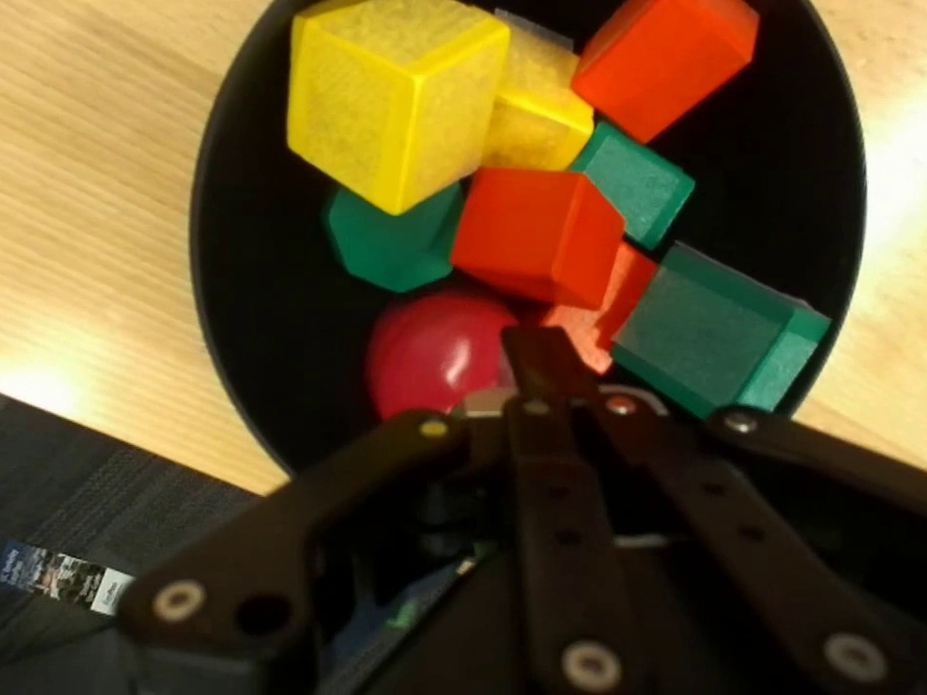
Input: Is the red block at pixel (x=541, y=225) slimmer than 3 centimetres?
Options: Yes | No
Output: No
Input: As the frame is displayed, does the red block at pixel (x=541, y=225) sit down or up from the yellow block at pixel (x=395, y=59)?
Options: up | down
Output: down
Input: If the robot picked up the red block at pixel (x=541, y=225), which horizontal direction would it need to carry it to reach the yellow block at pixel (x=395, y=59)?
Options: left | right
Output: left
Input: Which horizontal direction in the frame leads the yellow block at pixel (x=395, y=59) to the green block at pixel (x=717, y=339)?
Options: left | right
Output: right
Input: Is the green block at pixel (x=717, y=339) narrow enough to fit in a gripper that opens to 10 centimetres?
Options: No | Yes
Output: Yes
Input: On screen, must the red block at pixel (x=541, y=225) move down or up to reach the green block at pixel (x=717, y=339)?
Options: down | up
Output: down
